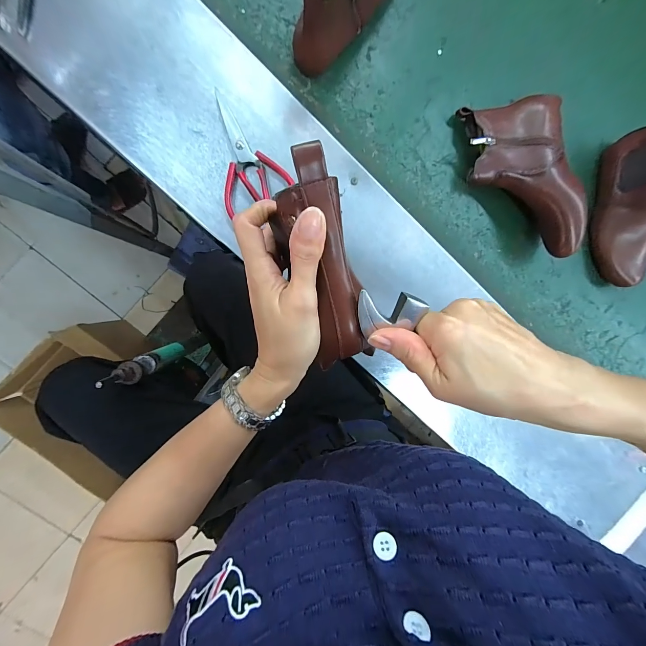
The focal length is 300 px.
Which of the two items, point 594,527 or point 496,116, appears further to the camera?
point 594,527

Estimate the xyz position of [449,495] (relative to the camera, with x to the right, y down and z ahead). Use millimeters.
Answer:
(75, 102, 175)

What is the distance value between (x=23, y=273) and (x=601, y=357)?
5.819 ft

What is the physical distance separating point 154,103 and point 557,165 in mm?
601

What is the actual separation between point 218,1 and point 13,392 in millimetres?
1035

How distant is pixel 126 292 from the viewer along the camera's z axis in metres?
1.145

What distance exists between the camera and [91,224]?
529 mm

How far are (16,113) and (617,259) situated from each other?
3.964 ft

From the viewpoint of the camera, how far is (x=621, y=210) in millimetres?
504

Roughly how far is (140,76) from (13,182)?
22.0 cm

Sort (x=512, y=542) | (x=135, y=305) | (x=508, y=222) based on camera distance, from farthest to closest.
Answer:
(x=135, y=305)
(x=508, y=222)
(x=512, y=542)

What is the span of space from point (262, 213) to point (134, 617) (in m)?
0.287

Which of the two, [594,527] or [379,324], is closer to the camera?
[379,324]

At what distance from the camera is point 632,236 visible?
0.506 metres

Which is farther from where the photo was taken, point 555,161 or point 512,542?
point 555,161

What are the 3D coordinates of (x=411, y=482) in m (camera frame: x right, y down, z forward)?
(0.057, 0.102, 0.191)

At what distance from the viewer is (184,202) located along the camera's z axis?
0.426 metres

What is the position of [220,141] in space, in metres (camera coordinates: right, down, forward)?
(-0.149, -0.264, 0.431)

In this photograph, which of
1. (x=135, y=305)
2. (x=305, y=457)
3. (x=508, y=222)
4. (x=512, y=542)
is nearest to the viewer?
(x=512, y=542)

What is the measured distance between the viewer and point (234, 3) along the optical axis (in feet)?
1.438

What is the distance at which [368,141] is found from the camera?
0.476 metres

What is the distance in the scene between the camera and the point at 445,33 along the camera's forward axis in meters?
0.477

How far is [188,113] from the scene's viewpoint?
42.3 cm
